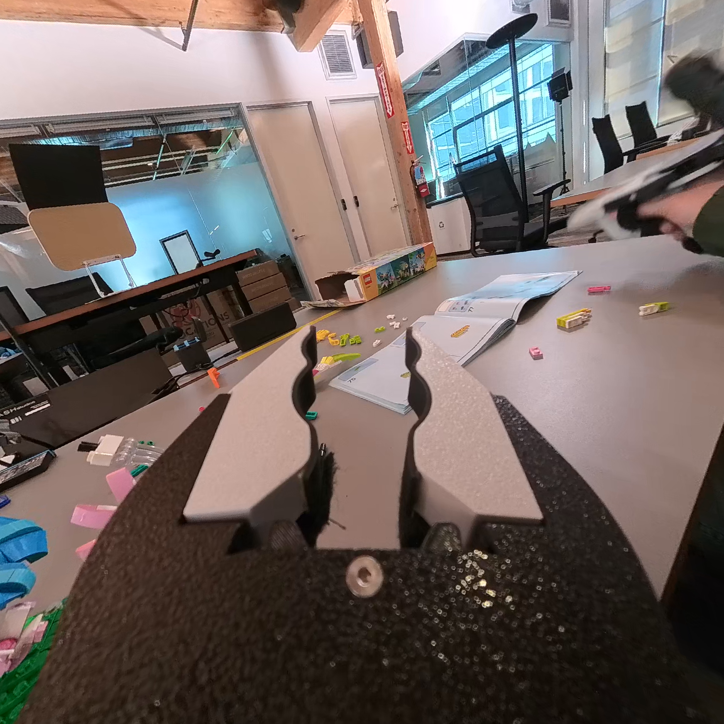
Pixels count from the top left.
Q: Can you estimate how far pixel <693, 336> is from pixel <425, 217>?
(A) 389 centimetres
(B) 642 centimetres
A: A
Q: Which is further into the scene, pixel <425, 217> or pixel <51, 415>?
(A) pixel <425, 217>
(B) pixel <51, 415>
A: A
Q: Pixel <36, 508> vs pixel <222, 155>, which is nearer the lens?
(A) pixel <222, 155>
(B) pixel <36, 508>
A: B
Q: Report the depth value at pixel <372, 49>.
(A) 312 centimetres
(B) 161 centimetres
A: A
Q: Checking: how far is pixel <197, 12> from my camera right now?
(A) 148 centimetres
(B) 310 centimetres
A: B
